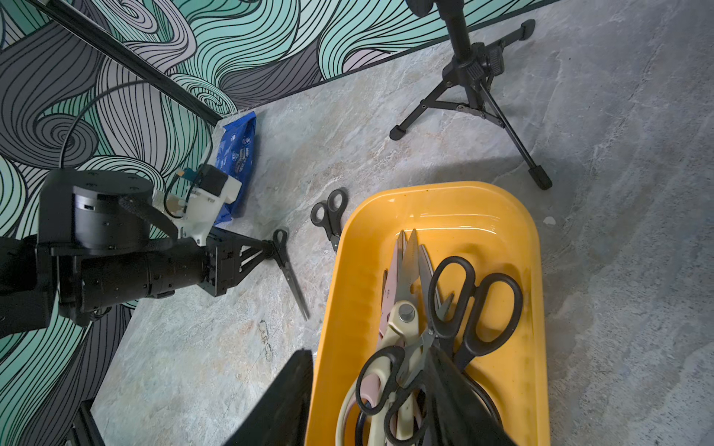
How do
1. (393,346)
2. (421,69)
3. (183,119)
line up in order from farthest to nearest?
(183,119), (421,69), (393,346)

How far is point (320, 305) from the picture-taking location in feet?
1.03

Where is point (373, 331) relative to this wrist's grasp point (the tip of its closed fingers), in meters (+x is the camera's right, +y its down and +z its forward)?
(0.010, 0.056, 0.161)

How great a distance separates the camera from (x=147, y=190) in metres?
0.25

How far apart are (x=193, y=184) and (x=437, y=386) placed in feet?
1.16

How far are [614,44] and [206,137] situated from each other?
0.89 meters

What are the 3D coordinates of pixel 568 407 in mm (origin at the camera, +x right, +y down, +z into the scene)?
(140, 120, 171)

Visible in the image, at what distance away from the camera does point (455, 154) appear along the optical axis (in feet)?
0.92

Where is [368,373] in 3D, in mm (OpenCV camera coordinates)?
(5, 117, 205)

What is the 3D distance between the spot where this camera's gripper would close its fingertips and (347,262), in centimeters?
14.8

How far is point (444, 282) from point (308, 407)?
17.6cm

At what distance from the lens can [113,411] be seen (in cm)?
49.6

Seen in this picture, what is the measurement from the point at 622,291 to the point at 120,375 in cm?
81.9

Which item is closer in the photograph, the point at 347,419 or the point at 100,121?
the point at 347,419

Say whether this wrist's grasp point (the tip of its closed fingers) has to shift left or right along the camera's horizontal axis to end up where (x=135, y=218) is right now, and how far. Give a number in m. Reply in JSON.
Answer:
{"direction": "left", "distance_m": 0.226}

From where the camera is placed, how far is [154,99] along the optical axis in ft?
2.16

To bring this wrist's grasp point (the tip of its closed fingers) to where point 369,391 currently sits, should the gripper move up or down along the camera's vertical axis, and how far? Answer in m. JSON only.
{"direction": "down", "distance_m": 0.077}

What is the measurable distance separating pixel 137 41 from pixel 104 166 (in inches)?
11.19

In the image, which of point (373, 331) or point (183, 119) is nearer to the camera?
point (373, 331)

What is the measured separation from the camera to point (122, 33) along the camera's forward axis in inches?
22.63

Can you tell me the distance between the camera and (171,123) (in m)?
0.69

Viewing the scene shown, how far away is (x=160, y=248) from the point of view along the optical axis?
0.937ft

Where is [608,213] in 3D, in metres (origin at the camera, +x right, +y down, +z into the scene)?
(0.190, -0.005, 0.195)

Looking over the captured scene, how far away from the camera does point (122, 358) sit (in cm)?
54.9

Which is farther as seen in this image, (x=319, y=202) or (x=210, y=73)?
(x=210, y=73)

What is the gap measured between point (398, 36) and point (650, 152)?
0.34m

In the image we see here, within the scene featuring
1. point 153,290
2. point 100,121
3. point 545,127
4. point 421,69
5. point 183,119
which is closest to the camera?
point 545,127
